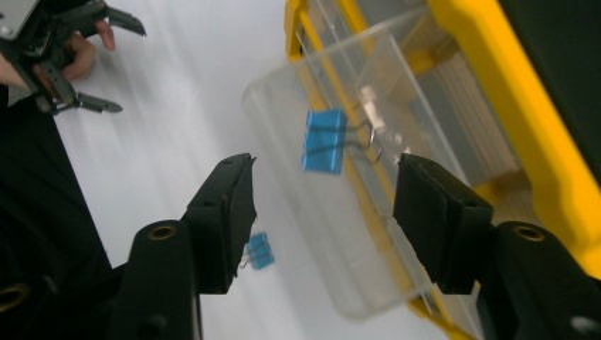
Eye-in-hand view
(1) Estimate depth: point (570, 136). Give it in millimetres. Answer in JSON.
Solution: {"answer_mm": 123}
(2) Which is nearer to us in this shot, point (573, 180) or point (423, 320)? Answer in JSON.
Solution: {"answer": "point (573, 180)"}
(3) Estimate the distance between the camera and point (508, 81). Give it in millimetres. Answer in JSON.
Solution: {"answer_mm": 126}
(4) Depth to point (30, 23), please. Give it in millimetres. Answer in JSON.
Solution: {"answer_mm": 305}
(5) Roughly how far is point (414, 50) from point (423, 320) in the actual scene? Give it in millimetres. Answer in JSON.
Solution: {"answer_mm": 374}
(6) Point (236, 92) is less than 300 millimeters from camera, true? Answer in JSON.
Solution: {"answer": false}
(7) depth from camera for point (414, 50)
Give it in millimetres. Answer in JSON.
Solution: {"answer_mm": 207}
(8) Q: distance between point (236, 92) and point (508, 81)? Give it in millimetres. Answer in JSON.
Solution: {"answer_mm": 364}
